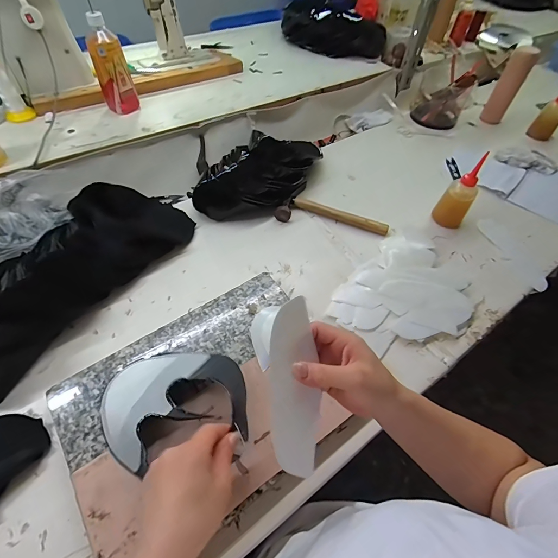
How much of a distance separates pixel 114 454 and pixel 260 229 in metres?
0.467

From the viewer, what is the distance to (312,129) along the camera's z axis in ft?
3.044

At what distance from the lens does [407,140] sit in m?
0.915

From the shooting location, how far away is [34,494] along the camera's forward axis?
1.312 ft

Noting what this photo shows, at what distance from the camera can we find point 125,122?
74.2 centimetres

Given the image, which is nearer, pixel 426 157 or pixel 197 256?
pixel 197 256

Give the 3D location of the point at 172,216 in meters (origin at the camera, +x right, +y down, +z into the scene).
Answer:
(-0.226, -0.133, 0.679)

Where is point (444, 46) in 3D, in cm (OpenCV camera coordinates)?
(56.2, -78.8, 108.9)

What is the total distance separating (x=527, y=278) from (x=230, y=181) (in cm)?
63.8

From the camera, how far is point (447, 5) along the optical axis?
3.418 feet

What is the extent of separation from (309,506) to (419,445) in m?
0.216

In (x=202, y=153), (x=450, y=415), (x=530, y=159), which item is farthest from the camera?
(x=530, y=159)

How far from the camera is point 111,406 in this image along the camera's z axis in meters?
0.437

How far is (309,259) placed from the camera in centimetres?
65.5

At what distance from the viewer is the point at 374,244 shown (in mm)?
681

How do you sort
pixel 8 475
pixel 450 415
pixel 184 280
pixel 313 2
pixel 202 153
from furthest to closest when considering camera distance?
1. pixel 313 2
2. pixel 202 153
3. pixel 184 280
4. pixel 8 475
5. pixel 450 415

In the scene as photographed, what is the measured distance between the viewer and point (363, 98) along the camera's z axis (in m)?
0.971

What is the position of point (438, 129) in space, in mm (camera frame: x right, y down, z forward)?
(488, -458, 984)

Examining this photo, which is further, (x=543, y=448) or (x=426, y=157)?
(x=543, y=448)

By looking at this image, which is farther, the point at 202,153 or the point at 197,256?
the point at 202,153

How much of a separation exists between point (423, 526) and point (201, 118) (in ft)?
2.735

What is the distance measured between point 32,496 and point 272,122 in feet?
2.851

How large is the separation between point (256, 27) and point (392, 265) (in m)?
1.030
